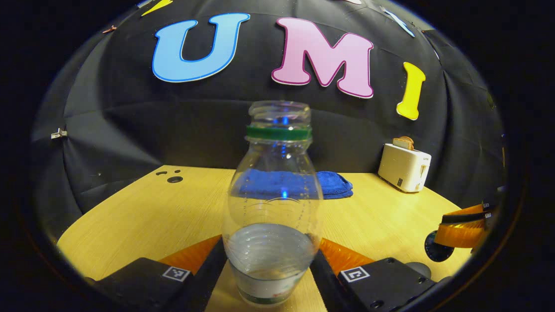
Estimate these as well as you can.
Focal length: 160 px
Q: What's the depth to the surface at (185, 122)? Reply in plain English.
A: The photo places the surface at (185, 122) at a depth of 16.1 in.
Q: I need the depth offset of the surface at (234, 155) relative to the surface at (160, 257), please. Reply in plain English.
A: How much farther the surface at (234, 155) is than the surface at (160, 257) from the camera: 13.6 in.
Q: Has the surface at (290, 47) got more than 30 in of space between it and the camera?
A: no
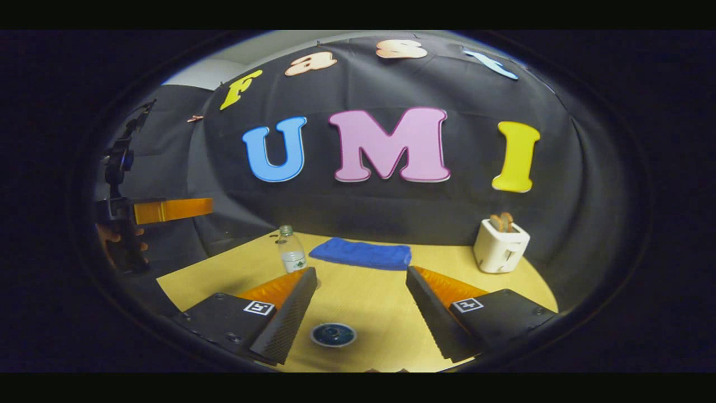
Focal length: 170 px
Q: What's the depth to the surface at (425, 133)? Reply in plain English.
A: The photo places the surface at (425, 133) at a depth of 17.1 in.
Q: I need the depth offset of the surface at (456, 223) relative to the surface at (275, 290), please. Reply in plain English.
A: How much farther the surface at (456, 223) is than the surface at (275, 290) from the camera: 18.0 in.
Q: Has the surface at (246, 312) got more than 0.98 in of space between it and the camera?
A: yes
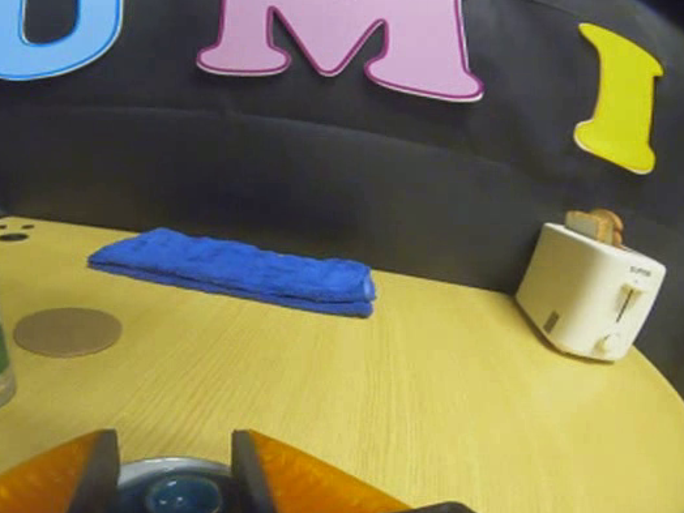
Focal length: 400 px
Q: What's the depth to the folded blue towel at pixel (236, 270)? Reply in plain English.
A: The photo places the folded blue towel at pixel (236, 270) at a depth of 18.7 in.
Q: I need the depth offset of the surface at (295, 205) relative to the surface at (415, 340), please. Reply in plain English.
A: How much farther the surface at (295, 205) is than the surface at (415, 340) from the camera: 6.2 in.
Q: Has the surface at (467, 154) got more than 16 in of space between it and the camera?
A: yes
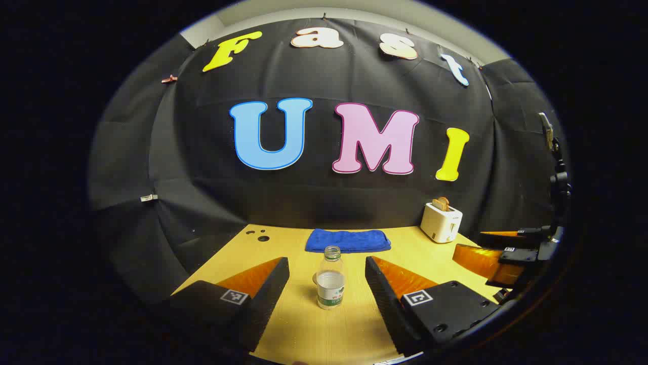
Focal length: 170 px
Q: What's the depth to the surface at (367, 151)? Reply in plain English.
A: The photo places the surface at (367, 151) at a depth of 22.6 in.
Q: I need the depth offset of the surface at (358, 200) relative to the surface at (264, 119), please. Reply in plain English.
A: How much farther the surface at (358, 200) is than the surface at (264, 119) from the camera: 5.1 in.
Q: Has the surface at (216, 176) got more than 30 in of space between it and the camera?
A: no
